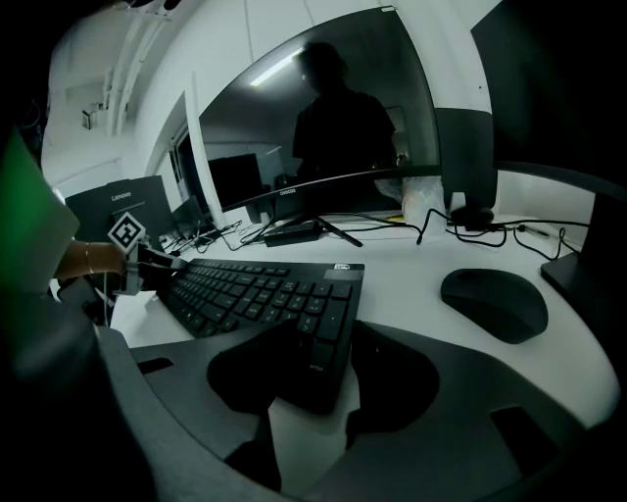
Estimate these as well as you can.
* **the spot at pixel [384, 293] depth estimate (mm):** 151
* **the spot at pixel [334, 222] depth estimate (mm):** 391
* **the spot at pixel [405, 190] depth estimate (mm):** 261
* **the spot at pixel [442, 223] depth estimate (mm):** 219
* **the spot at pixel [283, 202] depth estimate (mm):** 436
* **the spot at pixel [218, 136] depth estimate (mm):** 328
